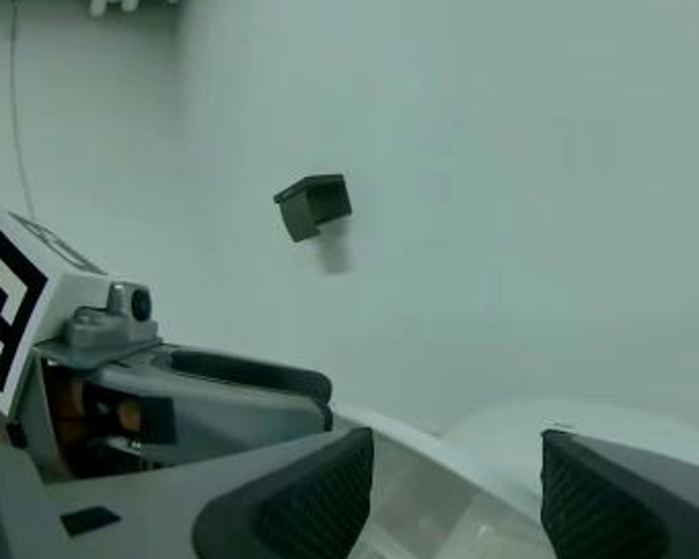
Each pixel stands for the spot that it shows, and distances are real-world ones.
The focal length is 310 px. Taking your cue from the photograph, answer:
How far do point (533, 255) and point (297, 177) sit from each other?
2.301 feet

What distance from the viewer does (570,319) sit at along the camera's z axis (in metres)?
0.439

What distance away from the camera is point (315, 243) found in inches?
36.53

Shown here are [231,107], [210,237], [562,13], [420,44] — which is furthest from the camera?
[210,237]

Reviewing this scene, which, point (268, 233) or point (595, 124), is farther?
point (268, 233)

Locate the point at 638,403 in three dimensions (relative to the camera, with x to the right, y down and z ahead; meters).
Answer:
(0.492, 0.237, 0.372)

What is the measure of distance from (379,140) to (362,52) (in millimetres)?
218

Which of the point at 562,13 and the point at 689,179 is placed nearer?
the point at 689,179

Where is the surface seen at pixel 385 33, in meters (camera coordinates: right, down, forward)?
(0.044, -0.526, 0.566)

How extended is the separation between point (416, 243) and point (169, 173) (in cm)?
152.7

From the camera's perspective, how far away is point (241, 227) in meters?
1.272

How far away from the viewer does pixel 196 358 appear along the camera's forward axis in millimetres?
199

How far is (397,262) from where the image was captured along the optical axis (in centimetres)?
70.8

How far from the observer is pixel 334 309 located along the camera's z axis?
3.114 feet

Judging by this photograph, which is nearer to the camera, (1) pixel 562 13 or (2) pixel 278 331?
(1) pixel 562 13

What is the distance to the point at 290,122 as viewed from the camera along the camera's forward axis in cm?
88.0

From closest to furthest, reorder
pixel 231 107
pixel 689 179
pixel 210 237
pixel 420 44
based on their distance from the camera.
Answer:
pixel 689 179 → pixel 420 44 → pixel 231 107 → pixel 210 237

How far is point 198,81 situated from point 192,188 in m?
0.538

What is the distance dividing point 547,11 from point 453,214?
0.400 m

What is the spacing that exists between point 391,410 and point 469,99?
2.728ft

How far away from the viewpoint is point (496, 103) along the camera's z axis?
43.8 cm

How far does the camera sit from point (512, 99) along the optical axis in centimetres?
41.4

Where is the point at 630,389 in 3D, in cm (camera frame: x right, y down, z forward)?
(47.3, 20.6, 37.9)
